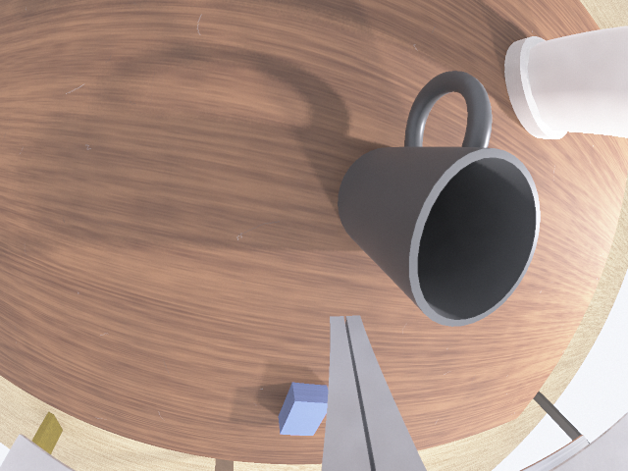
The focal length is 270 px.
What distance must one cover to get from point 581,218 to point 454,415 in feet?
0.949

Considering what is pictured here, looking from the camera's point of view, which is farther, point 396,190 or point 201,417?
point 201,417

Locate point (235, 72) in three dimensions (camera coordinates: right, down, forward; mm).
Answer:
(-43, -90, 127)

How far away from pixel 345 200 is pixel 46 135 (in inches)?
8.03

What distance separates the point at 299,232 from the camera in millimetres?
159

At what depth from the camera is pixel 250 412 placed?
19.8cm

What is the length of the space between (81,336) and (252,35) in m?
0.249

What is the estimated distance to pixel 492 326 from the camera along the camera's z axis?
8.61 inches

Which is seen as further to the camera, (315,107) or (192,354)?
(192,354)

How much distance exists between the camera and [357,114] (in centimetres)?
14.5

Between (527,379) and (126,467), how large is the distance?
9.256ft

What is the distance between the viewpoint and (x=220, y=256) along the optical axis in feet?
0.509

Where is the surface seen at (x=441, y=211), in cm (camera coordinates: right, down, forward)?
(7.8, -1.5, 15.4)

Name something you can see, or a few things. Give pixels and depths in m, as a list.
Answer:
- mug (462, 221): 0.134 m
- block (303, 409): 0.178 m

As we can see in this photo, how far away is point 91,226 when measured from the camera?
0.134 m

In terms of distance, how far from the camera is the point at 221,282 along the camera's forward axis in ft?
0.524

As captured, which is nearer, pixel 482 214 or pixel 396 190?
pixel 396 190

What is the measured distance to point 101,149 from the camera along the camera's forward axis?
0.123 meters
